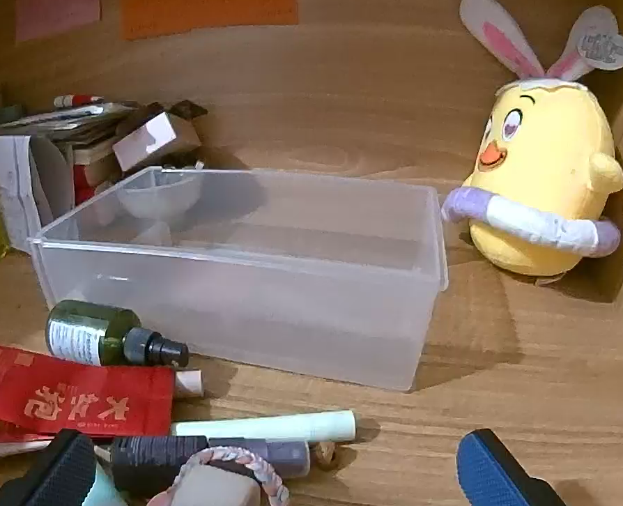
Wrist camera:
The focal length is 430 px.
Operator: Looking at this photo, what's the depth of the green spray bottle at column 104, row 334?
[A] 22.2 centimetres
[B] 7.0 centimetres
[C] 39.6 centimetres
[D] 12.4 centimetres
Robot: A
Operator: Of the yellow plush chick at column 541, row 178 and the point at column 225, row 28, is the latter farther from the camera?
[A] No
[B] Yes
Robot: B
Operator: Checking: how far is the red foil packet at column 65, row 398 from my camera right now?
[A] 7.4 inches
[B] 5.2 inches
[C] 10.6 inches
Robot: A
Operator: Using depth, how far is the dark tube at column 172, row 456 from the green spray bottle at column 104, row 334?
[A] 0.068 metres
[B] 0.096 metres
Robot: B
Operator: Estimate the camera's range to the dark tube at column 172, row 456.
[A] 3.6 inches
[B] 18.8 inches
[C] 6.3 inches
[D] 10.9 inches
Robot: C
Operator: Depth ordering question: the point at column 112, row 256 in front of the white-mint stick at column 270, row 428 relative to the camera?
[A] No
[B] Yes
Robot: A
